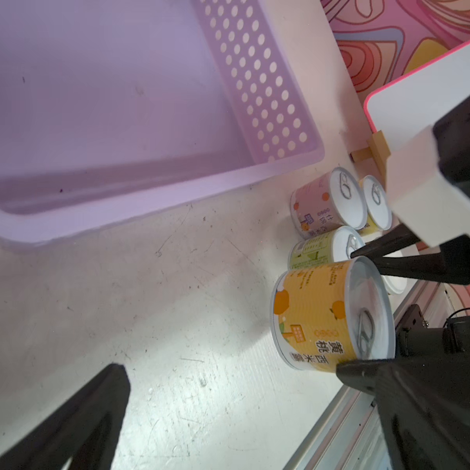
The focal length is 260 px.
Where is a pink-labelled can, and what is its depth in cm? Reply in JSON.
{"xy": [326, 204], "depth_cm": 29.3}
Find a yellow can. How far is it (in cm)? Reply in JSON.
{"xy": [332, 317], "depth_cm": 17.8}
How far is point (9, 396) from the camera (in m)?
0.139
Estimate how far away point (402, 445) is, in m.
0.082
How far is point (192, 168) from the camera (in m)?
0.252
